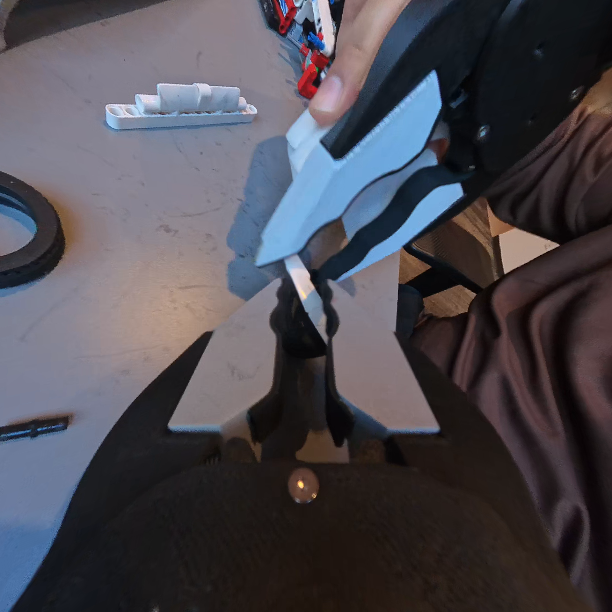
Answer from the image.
Need depth of pixel x=77, y=81 from the camera. (Unit: inches)
5 inches.
Which is at a greater distance from the camera, pixel x=535, y=349 or pixel x=366, y=361?
Pixel x=535, y=349.
Pixel x=119, y=149 and pixel x=533, y=465: which is further from the camera?
Pixel x=533, y=465.
